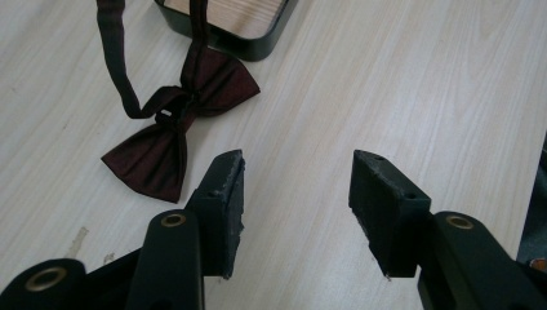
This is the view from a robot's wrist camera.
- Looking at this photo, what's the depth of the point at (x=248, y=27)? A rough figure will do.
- Somewhere near 22 cm.
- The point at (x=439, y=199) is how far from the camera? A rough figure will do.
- The camera is 21 cm from the point at (x=439, y=199).
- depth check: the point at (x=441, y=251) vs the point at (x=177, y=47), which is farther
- The point at (x=177, y=47), I'd say.
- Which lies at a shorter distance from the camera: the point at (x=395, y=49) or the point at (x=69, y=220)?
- The point at (x=69, y=220) is nearer the lens.
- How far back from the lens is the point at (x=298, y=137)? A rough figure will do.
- Looks like 21 cm.
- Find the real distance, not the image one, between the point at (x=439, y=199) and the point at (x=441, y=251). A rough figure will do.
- My estimate is 17 cm.
